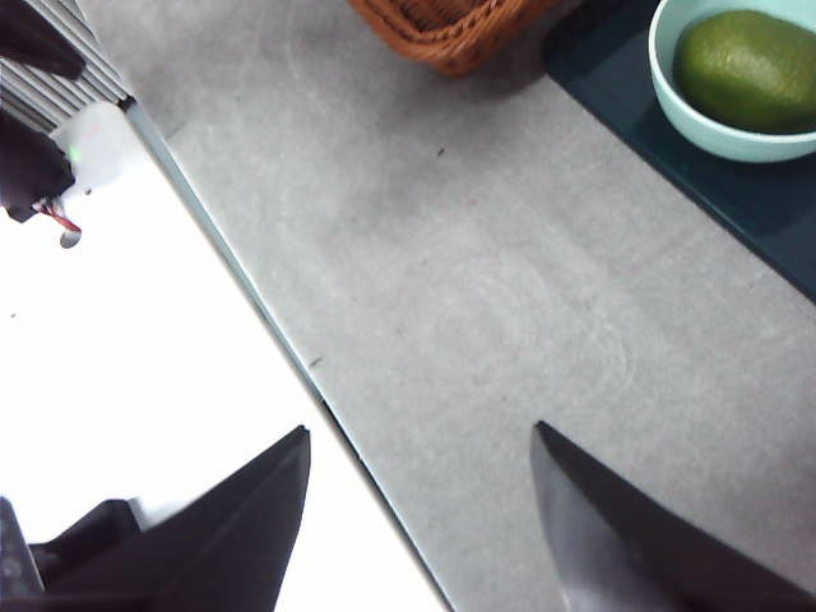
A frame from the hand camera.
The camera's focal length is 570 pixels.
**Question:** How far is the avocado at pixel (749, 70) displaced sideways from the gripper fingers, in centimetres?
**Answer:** right by 16.6 cm

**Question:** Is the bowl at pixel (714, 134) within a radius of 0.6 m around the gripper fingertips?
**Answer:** yes

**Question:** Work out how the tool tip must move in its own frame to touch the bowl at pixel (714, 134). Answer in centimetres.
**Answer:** right by 14.8 cm, up by 4.7 cm, forward by 19.6 cm

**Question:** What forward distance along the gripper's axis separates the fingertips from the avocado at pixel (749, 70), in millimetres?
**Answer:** 209 mm

